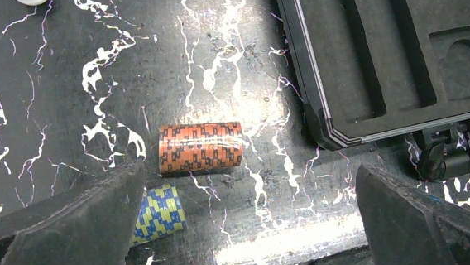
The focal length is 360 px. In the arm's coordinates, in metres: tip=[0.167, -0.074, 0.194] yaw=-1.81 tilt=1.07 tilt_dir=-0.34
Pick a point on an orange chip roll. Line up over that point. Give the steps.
Orange chip roll: at (202, 148)
Spot straight below the gripper: (212, 181)
Gap right in the picture ≈ -0.012 m
Gap up in the picture ≈ 0.025 m
Picture right, in the arm's axes = (cos(yaw), sin(yaw)) = (cos(-1.81), sin(-1.81)) = (-0.237, -0.972)
Picture up, in the arm's axes = (-sin(yaw), cos(yaw)) = (0.972, -0.237)
Move = gap right × picture right + gap up × picture up = -0.012 × (-0.237, -0.972) + 0.025 × (0.972, -0.237) = (0.027, 0.006) m
Goal = tip + move = (0.167, -0.074) + (0.027, 0.006) = (0.194, -0.068) m
Length of the move = √(0.027² + 0.006²) = 0.028 m
Lined up already (within 0.02 m)? 0.028 ≥ 0.02, so no
